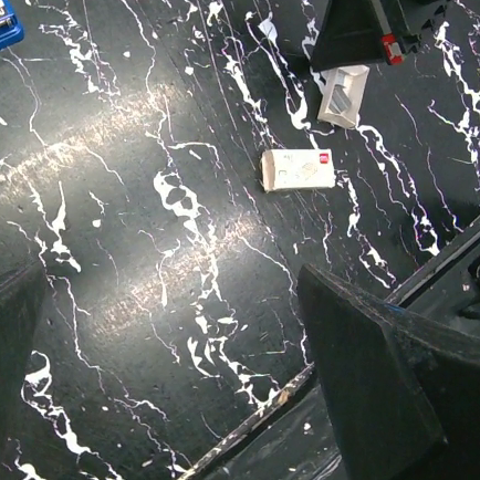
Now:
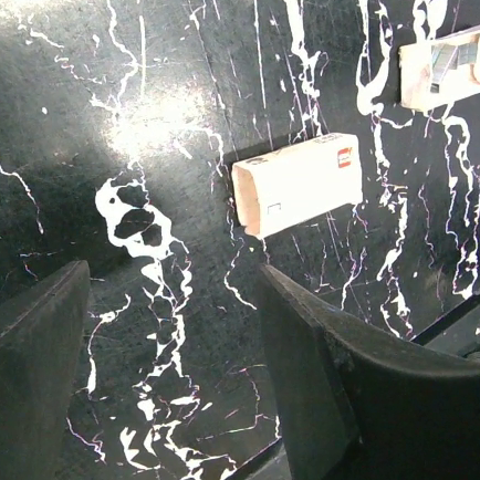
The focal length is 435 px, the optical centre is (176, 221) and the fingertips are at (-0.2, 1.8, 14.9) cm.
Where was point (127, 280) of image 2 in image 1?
[176, 230]
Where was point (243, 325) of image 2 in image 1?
[255, 265]
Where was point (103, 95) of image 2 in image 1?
[151, 131]
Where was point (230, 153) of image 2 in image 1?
[222, 155]
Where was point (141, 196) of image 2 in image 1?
[177, 181]
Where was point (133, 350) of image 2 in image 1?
[186, 277]
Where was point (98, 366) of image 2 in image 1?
[167, 287]
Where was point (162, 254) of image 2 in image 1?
[194, 214]
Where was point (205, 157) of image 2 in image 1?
[208, 158]
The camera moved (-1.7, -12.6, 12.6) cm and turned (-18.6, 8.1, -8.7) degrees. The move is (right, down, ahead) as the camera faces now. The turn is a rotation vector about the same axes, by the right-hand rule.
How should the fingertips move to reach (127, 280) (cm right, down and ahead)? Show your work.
Match in image 1: (176, 230)
Lens distortion: small
Corrected for the turn = (176, 230) rotated by (18.6, -8.1, 8.7) degrees = (122, 79)
Parallax in y = 79 - 280 = -201 px
Pixels from centre = 79 - 221 = -142 px
Depth = (focal length * move down - pixels from centre * move ahead) / parallax = (435 * (-12.6) - (-142) * 12.6) / (-201) = (-5481 - (-1789.2)) / (-201) = -3691.8 / (-201) = 18.4 cm
Right of the camera = (x - centre x) * depth / focal length = (127 - 176) * 18.4 / 435 = -2.1 cm
Down from the camera = (y - centre y) * depth / focal length = (280 - 221) * 18.4 / 435 = 2.5 cm
From the fingertips = (right, down, depth) - fingertips = (-2.1, 2.5, 18.4) - (-0.2, 1.8, 14.9) = (-1.9, 0.7, 3.5) cm
Would the fingertips close on that exact spot? no
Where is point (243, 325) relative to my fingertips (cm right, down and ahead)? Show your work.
Match in image 1: (255, 265)
Lens distortion: small
Corrected for the turn = (255, 265) rotated by (18.6, -8.1, 8.7) degrees = (196, 130)
Parallax in y = 130 - 325 = -195 px
Pixels from centre = 130 - 221 = -91 px
Depth = (focal length * move down - pixels from centre * move ahead) / parallax = (435 * (-12.6) - (-91) * 12.6) / (-195) = (-5481 - (-1146.6)) / (-195) = -4334.4 / (-195) = 22.2 cm
Right of the camera = (x - centre x) * depth / focal length = (243 - 176) * 22.2 / 435 = 3.4 cm
Down from the camera = (y - centre y) * depth / focal length = (325 - 221) * 22.2 / 435 = 5.3 cm
From the fingertips = (right, down, depth) - fingertips = (3.4, 5.3, 22.2) - (-0.2, 1.8, 14.9) = (3.6, 3.5, 7.3) cm
Would the fingertips close on that exact spot? no
